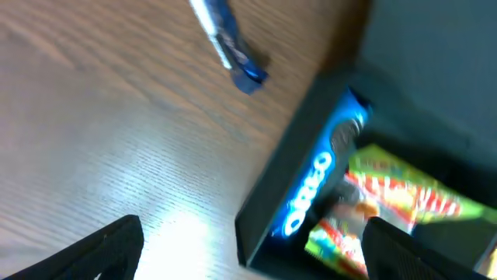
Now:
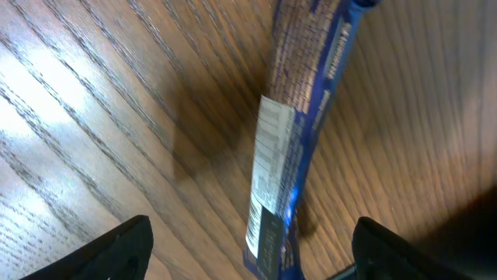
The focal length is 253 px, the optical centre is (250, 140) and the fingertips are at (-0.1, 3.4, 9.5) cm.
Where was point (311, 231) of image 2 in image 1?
[268, 61]
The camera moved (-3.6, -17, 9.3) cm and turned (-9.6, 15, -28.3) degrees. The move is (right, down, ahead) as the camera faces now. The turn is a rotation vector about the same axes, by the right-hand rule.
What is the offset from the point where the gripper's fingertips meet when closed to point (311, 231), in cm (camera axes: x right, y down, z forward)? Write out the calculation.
Match in image 1: (268, 61)
Lens distortion: small
Without the rotation = (268, 61) rotated by (9.6, -15, 28.3) degrees = (252, 17)
Shift in y = 17 - 231 = -214 px
Pixels from centre = 17 - 140 = -123 px
Depth = (focal length * move down - pixels from centre * move ahead) / shift = (253 * (-17) - (-123) * 9.3) / (-214) = (-4301 - (-1143.9)) / (-214) = -3157.1 / (-214) = 14.8 cm
Right of the camera = (x - centre x) * depth / focal length = (311 - 250) * 14.8 / 253 = 3.6 cm
Down from the camera = (y - centre y) * depth / focal length = (231 - 140) * 14.8 / 253 = 5.3 cm
From the fingertips = (right, down, depth) - fingertips = (3.6, 5.3, 14.8) - (-0.1, 3.4, 9.5) = (3.7, 1.9, 5.3) cm
Would closing now pinch that exact spot? no
